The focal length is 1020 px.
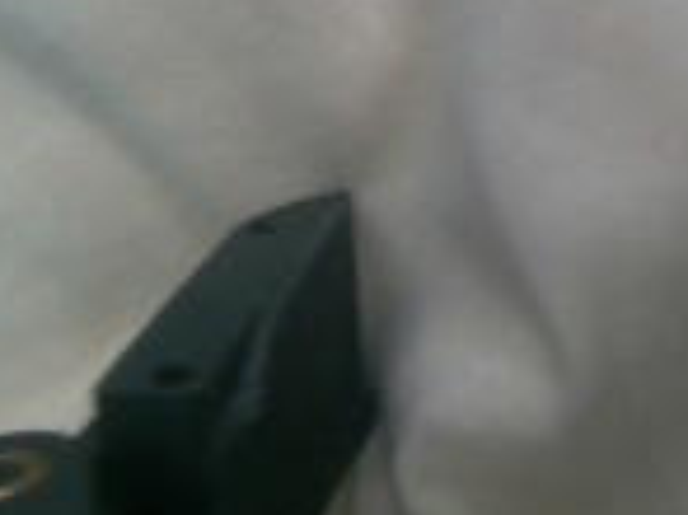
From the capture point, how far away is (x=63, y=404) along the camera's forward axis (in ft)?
0.311

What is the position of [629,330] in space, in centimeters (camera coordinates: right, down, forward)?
(2.2, 0.6, 7.5)

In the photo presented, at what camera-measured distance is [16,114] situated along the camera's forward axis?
0.098 m

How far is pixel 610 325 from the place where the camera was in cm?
7.5

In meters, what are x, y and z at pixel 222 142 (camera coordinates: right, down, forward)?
(-0.010, -0.010, 0.091)

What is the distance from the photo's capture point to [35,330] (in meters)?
0.099

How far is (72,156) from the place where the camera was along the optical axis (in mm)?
99

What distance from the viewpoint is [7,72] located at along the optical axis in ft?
0.321

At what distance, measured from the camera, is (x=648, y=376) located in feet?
0.251

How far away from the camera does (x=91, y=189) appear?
9.9cm

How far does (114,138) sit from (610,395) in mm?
51

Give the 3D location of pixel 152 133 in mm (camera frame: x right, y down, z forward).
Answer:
(-17, -11, 97)

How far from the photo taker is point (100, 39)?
9.4 cm
